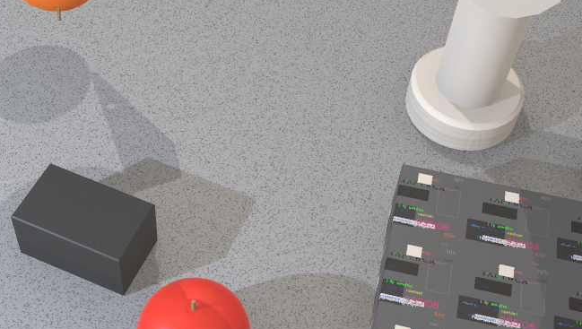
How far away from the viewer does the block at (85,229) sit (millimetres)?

Roughly 668 millimeters from the viewpoint.

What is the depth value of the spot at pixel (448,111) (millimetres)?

The camera is 782 millimeters from the spot at pixel (448,111).

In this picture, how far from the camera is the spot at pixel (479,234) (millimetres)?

The depth is 683 millimeters.

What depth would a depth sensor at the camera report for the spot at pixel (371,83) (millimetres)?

The camera is 842 millimeters from the spot at pixel (371,83).

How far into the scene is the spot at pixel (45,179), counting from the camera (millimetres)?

About 691 millimeters from the camera.

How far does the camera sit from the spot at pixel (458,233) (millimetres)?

Around 682 millimeters.

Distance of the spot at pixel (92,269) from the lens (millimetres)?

Looks like 681 millimeters.

